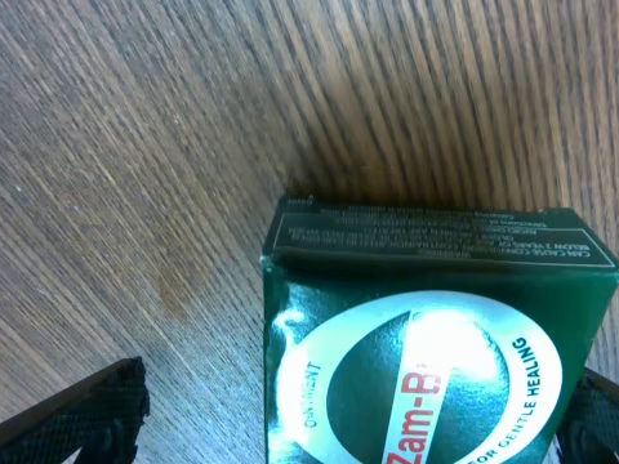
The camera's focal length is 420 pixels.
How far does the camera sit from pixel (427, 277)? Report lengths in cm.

6.8cm

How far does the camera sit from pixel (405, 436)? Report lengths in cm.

8.1cm

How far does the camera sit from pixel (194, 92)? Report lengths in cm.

8.5cm

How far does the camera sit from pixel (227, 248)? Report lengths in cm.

10.0cm

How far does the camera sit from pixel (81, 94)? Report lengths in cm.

8.7cm

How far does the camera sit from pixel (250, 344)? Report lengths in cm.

11.2cm

